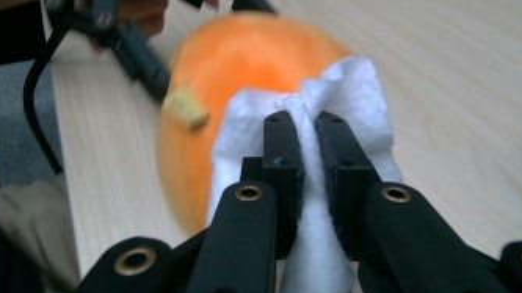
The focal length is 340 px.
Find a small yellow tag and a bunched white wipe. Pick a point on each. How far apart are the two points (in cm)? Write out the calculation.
Small yellow tag: at (185, 108), depth ≈ 12.2 cm
Bunched white wipe: at (344, 104), depth ≈ 11.3 cm
Gap in the image plane ≈ 5.5 cm
Depth gap = 12.2 − 11.3 = 0.9 cm
Distance = √(gap in the image plane² + depth gap²) = √(5.5² + 0.9²) = 5.6 cm
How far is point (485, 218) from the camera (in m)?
0.197
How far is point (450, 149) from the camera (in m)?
0.233
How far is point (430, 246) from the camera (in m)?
0.053
